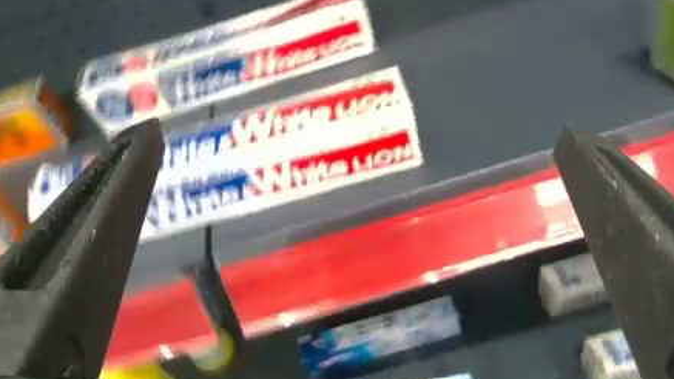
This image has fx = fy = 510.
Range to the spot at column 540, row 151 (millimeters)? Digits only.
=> 254
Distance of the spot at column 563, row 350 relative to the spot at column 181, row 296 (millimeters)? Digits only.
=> 514
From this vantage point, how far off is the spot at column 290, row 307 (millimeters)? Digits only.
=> 254
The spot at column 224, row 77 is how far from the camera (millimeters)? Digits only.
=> 341
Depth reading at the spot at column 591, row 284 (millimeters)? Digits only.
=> 605
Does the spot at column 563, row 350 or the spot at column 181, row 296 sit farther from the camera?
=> spot at column 563, row 350
